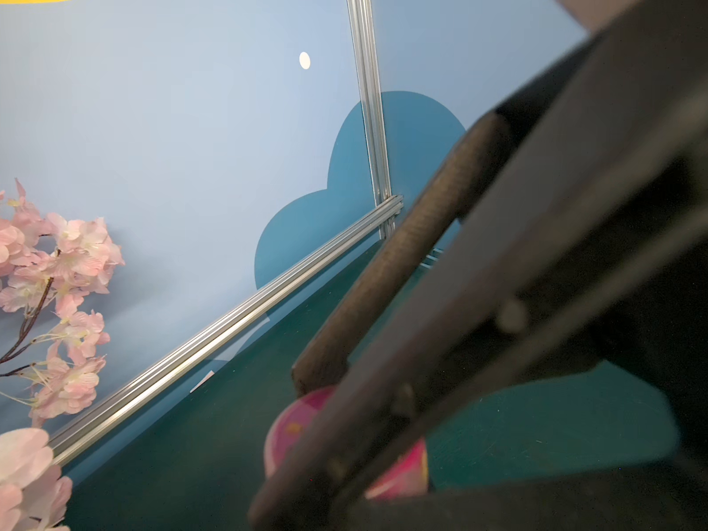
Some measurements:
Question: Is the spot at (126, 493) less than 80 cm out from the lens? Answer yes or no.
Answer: Yes.

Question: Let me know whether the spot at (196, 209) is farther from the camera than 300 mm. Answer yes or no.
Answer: Yes.

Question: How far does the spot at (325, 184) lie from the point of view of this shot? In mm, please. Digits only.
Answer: 633

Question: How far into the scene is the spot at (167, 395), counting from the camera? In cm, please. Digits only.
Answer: 45.3

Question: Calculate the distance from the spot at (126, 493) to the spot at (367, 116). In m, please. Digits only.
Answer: 0.727

